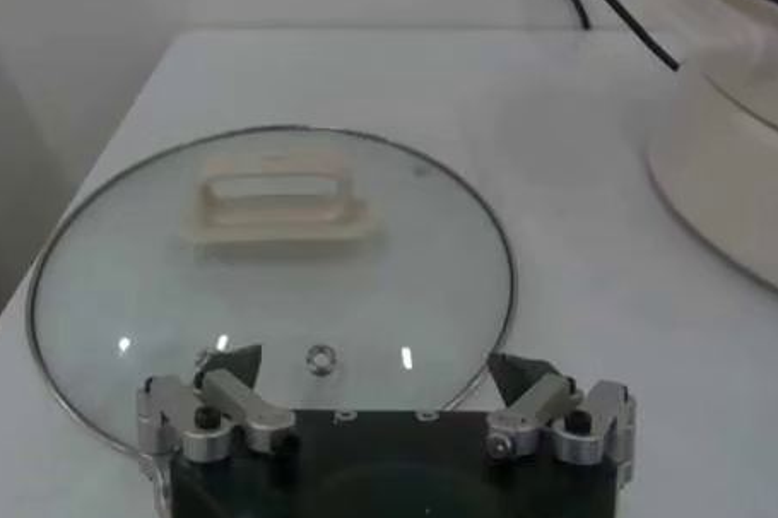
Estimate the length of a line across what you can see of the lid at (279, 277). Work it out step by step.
Real span ~ 28.0 cm
Edges: (27, 314), (508, 245)
Apparent span = sqrt((508 - 27)**2 + (314 - 245)**2) = 486 px
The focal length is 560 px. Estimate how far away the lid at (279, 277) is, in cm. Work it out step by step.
Depth = focal length * real span / apparent span = 560 * 28.0 / 486 = 32.3 cm
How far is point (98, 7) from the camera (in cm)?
60.7
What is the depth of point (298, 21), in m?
0.62
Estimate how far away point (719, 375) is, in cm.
28.4
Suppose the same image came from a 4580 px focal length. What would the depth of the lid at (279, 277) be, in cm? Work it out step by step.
Depth = focal length * real span / apparent span = 4580 * 28.0 / 486 = 263.9 cm
